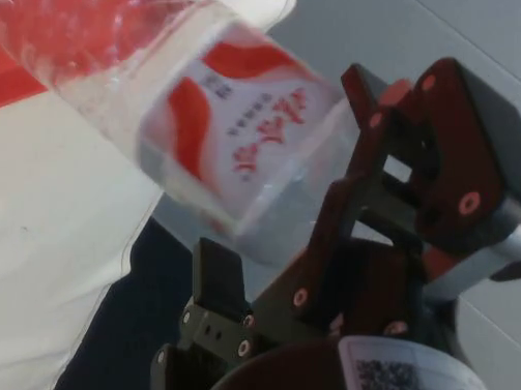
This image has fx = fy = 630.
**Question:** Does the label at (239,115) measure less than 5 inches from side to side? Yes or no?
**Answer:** yes

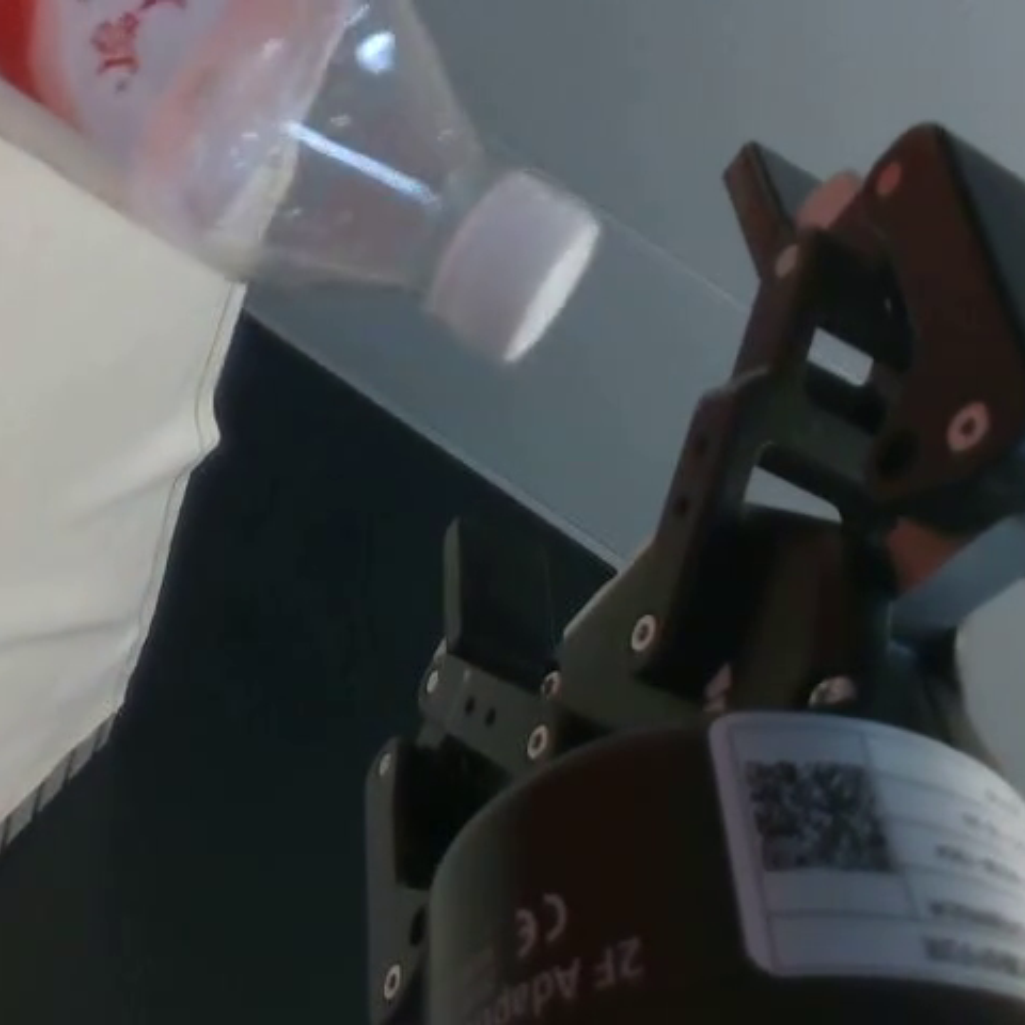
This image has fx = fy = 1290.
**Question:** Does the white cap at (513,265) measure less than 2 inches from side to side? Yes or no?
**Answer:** yes

